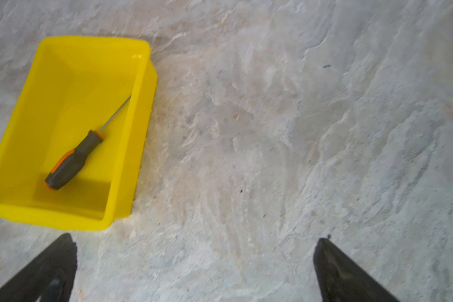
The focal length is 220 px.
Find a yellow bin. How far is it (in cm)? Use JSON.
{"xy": [11, 132], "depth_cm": 30.5}
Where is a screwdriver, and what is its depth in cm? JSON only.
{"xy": [75, 157], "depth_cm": 33.8}
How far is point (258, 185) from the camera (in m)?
0.315
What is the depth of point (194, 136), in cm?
34.8
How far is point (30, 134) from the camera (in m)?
0.332
